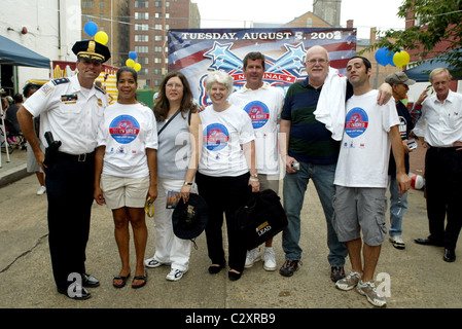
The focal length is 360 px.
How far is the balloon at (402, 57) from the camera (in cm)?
622.7
